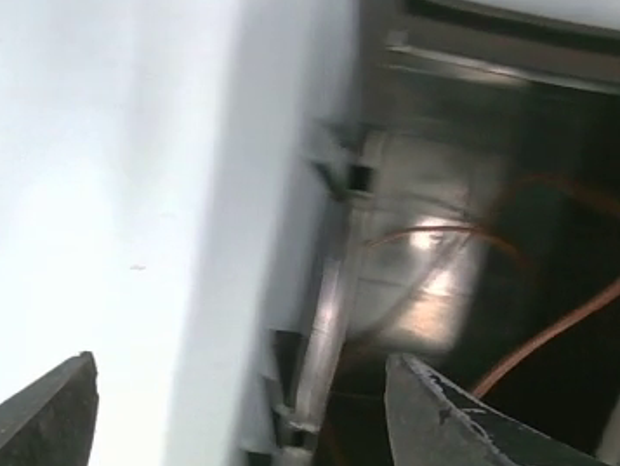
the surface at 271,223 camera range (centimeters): 28.1
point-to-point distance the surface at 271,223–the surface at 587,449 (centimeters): 14.6
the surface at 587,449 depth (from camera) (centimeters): 24.9
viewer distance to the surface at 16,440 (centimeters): 9.4
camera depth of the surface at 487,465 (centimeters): 9.0
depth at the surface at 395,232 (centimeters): 28.6
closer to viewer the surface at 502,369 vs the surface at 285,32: surface at 285,32
